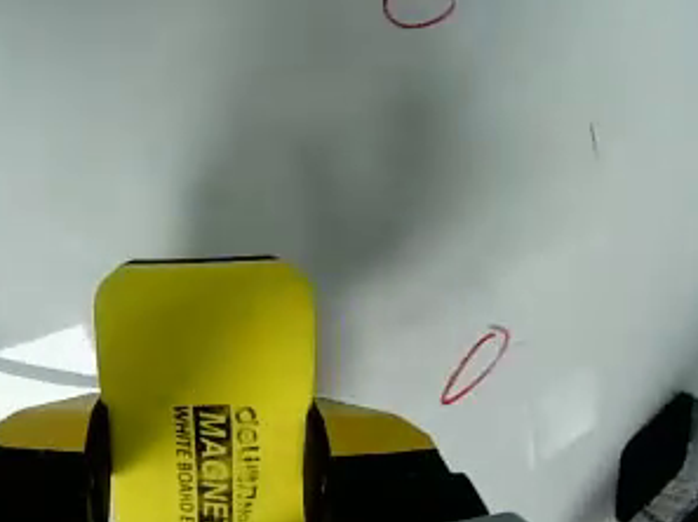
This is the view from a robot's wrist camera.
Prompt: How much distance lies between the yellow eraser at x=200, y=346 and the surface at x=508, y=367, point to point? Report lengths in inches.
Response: Around 6.6 inches.

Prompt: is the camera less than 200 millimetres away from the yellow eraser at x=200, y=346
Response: yes

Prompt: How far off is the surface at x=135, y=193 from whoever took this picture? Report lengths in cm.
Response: Estimated at 16.3 centimetres.

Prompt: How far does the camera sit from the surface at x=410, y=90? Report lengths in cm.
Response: That's 18.9 centimetres.

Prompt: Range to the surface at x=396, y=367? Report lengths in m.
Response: The camera is 0.203 metres from the surface at x=396, y=367.

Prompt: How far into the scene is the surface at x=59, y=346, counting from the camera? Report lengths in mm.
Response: About 161 millimetres.

